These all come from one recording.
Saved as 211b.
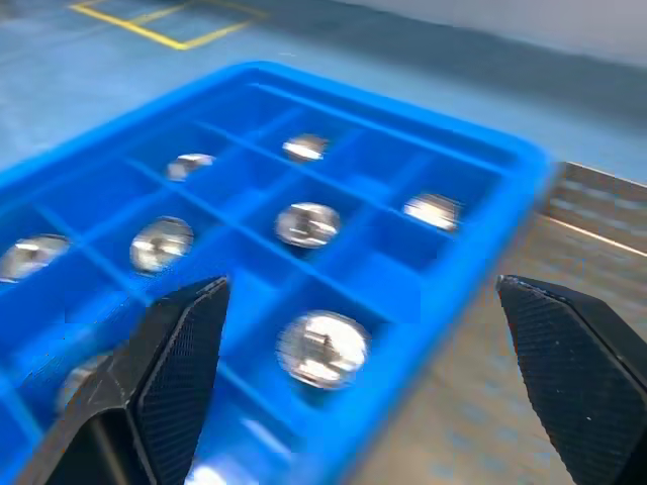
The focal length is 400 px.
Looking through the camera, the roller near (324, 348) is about 20.1 cm away.
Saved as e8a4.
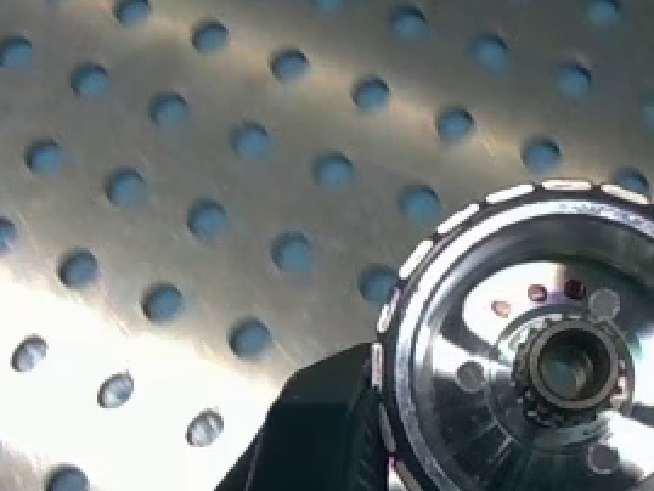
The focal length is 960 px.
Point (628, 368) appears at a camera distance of 8.8 cm.
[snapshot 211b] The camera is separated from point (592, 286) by 26.1 cm.
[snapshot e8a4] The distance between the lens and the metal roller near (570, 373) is 8.9 cm.
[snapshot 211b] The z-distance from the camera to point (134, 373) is 6.2 cm.
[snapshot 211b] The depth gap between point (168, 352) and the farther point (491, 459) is 12.3 cm.
